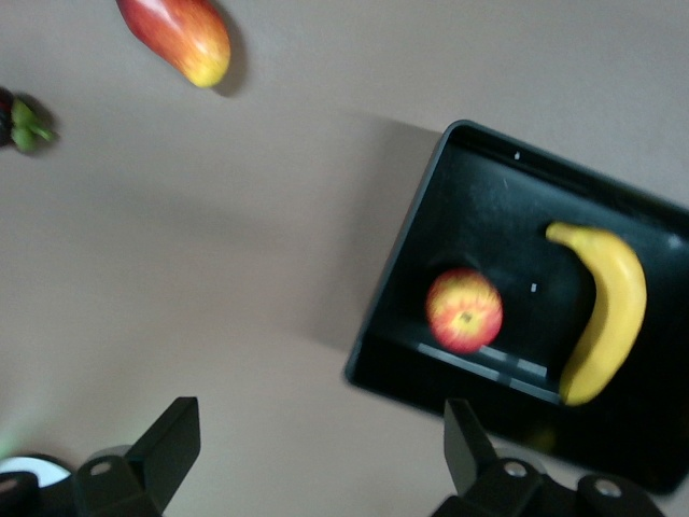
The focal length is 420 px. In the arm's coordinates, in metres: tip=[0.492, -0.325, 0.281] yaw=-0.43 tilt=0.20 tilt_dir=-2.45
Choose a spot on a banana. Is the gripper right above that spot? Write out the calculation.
Banana: at (608, 336)
Where the gripper would land: (361, 250)
Error right in the picture ≈ 0.236 m
Error up in the picture ≈ -0.070 m
Picture right, in the arm's axes = (cos(yaw), sin(yaw)) = (cos(-0.43), sin(-0.43)) = (0.909, -0.417)
Picture up, in the arm's axes = (-sin(yaw), cos(yaw)) = (0.417, 0.909)
Move = error right · picture right + error up · picture up = 0.236 · (0.909, -0.417) + (-0.070) · (0.417, 0.909) = (0.185, -0.162) m
Target = tip + move = (0.492, -0.325) + (0.185, -0.162) = (0.677, -0.487) m
Length of the move = √(0.185² + (-0.162)²) = 0.246 m
Lined up (within 0.02 m)? 0.246 ≥ 0.02, so no
